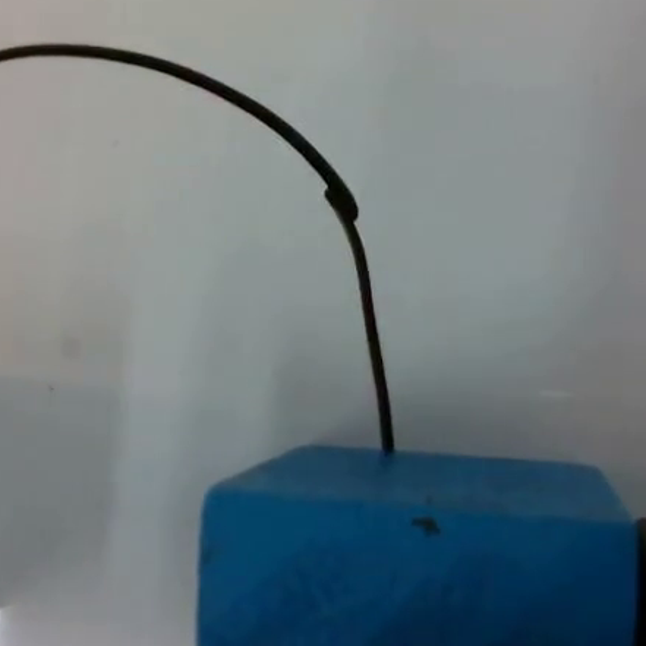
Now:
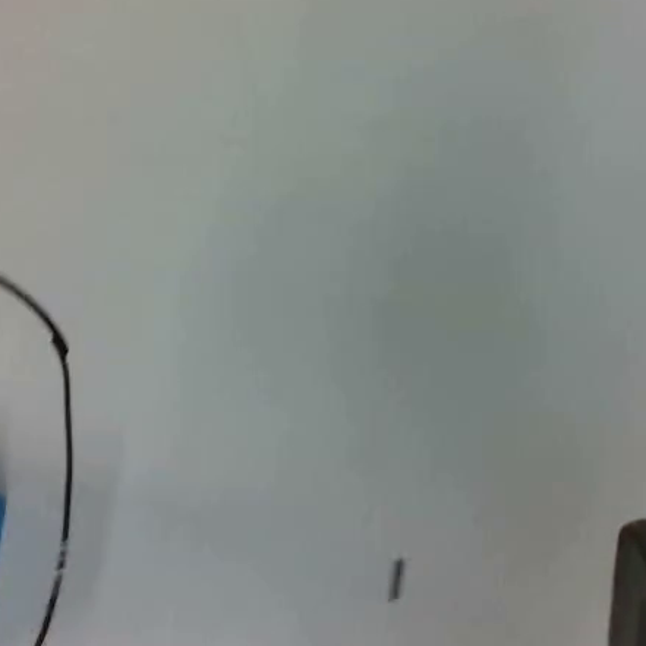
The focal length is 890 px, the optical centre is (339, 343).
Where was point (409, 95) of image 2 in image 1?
out of view
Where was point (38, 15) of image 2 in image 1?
out of view
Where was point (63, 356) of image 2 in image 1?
[350, 220]
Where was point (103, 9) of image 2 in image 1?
out of view
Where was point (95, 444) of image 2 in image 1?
[419, 382]
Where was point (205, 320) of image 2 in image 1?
[615, 123]
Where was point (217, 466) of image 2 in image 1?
out of view
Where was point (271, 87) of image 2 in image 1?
out of view
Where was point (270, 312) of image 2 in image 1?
out of view
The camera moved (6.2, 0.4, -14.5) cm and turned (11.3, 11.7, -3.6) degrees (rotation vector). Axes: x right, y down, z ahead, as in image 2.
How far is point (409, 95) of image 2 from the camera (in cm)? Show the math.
In image 1: out of view, so can't triangulate
Depth by eye ≈ 32.7 cm
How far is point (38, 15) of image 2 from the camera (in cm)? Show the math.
In image 1: out of view, so can't triangulate
Depth by eye ≈ 32.8 cm
